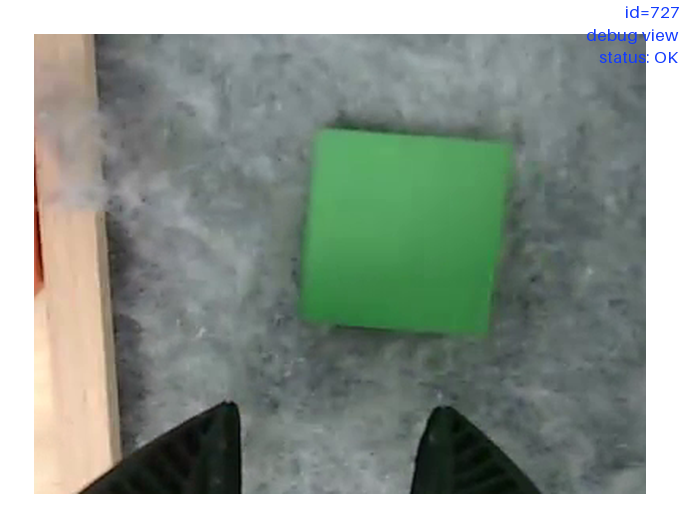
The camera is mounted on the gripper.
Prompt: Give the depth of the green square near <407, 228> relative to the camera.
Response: about 14.1 cm

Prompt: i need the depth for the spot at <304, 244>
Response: about 14.1 cm

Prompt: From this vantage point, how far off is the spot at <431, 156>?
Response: about 14.0 cm

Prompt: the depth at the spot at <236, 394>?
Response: about 15.0 cm

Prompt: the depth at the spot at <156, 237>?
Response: about 14.5 cm

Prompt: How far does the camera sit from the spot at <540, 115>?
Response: about 15.2 cm

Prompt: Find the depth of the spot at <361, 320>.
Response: about 14.1 cm

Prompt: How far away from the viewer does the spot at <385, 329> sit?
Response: about 15.2 cm

